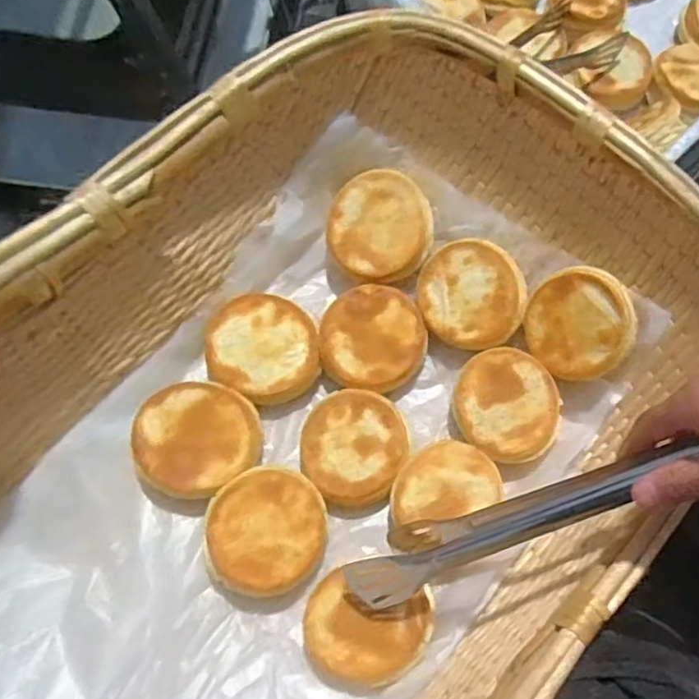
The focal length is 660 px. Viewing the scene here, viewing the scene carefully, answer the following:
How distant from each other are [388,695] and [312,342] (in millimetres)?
312

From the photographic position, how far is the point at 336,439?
60.2 cm

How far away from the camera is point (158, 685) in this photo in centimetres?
55.6

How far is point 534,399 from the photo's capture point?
57.7 centimetres

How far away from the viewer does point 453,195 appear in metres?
0.62

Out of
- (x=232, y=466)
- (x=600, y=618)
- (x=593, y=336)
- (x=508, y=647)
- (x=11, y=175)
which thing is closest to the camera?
(x=600, y=618)

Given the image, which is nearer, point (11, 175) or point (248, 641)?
point (248, 641)

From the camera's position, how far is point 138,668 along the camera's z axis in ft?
1.84

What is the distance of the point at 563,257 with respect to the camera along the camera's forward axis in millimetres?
603

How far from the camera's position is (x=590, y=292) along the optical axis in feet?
1.79

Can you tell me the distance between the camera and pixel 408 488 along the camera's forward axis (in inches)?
22.84

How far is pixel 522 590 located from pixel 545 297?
260 millimetres

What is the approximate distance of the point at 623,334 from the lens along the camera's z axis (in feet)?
1.74

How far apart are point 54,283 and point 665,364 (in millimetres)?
491

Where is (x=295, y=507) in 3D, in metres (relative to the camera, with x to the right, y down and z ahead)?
(-0.041, 0.135, 0.573)

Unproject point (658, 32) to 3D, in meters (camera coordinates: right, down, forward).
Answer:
(0.414, -0.423, 0.838)

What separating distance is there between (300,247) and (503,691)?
449 millimetres

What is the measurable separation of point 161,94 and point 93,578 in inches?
19.18

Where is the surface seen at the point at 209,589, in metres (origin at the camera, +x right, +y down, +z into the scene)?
(-0.115, 0.211, 0.600)

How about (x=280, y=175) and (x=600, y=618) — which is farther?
(x=280, y=175)

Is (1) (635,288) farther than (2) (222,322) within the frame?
No

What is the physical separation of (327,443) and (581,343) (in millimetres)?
245

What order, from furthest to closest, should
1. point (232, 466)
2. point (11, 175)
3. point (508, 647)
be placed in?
1. point (11, 175)
2. point (232, 466)
3. point (508, 647)
